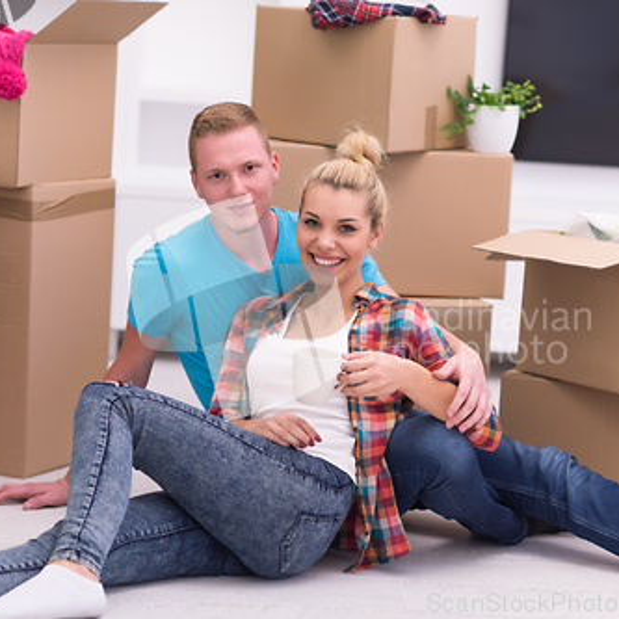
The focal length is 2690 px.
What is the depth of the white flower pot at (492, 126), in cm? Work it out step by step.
Opposite edges: (465, 128), (518, 128)
True size ≈ 10.9 cm
Size in pixels = 518 - 465 = 53 px
Distance = focal length * true size / size in pixels = 2690 * 10.9 / 53 = 553.2 cm
